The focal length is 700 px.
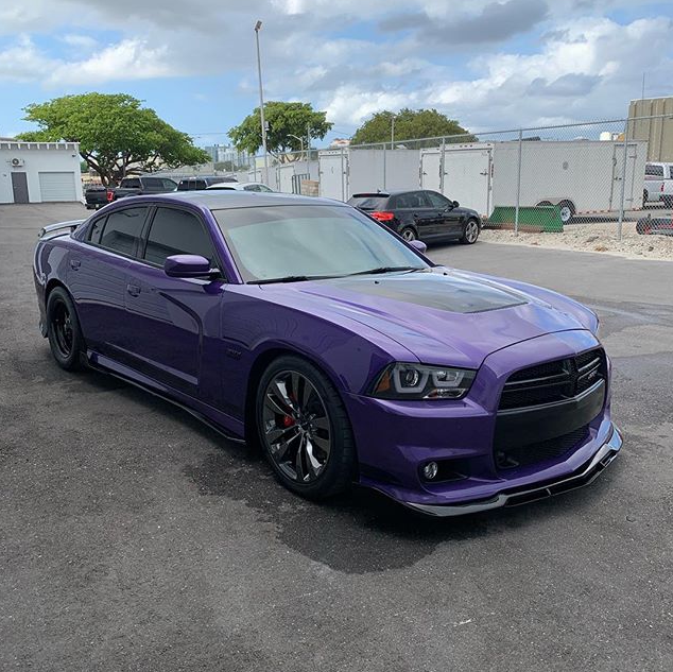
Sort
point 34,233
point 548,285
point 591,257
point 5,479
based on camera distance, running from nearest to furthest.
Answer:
point 5,479 → point 548,285 → point 591,257 → point 34,233

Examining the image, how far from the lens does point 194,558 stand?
3042 mm

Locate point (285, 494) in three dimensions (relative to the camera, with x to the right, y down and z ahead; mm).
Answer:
(-270, 830, 3656)

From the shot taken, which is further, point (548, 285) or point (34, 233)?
point (34, 233)

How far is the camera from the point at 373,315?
3412mm

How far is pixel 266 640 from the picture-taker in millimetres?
2498

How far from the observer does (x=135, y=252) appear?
4939 mm

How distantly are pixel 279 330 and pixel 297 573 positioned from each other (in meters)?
1.22

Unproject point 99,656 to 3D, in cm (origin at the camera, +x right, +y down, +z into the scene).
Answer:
(-82, 111, 242)

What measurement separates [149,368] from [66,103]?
63.2 meters

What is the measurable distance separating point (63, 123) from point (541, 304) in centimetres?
6359

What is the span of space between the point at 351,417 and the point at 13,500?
6.08 ft

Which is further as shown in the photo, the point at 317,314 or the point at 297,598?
the point at 317,314

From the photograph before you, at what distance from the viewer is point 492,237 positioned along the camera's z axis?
19.1m

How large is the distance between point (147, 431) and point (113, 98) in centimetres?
6220

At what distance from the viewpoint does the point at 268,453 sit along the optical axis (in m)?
3.80

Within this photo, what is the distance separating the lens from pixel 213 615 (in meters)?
2.65

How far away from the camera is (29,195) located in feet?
163

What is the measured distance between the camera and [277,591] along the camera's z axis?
2.79 metres

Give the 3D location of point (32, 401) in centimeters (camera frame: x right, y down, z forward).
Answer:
(-227, 49, 520)

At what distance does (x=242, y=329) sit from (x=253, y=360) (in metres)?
0.19

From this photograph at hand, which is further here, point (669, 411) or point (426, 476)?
point (669, 411)

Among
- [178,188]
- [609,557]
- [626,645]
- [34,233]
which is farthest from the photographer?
[178,188]
